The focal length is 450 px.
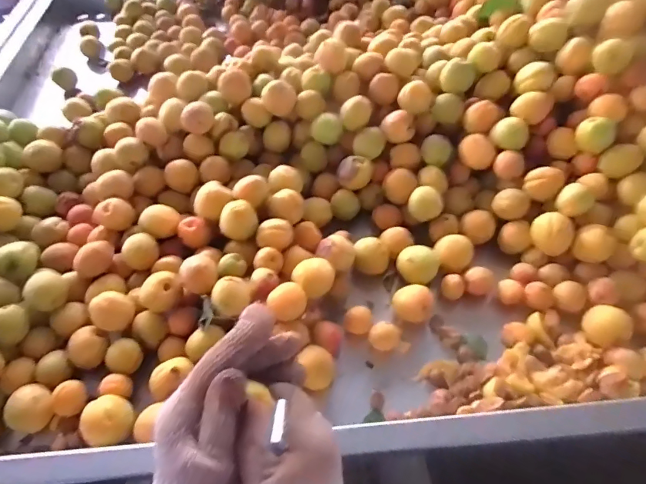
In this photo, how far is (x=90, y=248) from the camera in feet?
1.714

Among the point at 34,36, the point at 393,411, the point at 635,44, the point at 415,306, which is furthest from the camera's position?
the point at 34,36

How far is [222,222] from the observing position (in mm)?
545

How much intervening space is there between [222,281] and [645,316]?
0.476m

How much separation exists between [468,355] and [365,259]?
0.159 m

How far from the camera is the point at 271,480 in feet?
0.905

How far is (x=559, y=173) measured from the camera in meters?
0.549

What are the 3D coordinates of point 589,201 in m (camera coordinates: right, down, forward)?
(0.319, -0.049, 0.534)

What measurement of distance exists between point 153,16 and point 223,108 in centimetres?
47.2

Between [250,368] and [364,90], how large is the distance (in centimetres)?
47.7

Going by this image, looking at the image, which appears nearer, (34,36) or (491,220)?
(491,220)

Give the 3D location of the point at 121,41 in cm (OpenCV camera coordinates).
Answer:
(-39.8, -39.7, 88.4)

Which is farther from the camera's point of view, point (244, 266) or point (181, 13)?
point (181, 13)

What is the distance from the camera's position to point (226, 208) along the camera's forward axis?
1.784 feet

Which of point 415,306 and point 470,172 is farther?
point 470,172

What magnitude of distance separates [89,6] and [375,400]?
1038 mm

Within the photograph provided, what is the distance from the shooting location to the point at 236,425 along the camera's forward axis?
0.943 feet

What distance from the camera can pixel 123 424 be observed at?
42.3 centimetres

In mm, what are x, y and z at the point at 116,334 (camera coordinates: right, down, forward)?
(-237, 106, 514)

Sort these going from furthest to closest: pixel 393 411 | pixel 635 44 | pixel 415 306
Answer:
pixel 635 44 > pixel 415 306 > pixel 393 411

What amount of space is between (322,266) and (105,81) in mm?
793

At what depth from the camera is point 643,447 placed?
749mm

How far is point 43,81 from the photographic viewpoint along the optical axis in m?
0.882
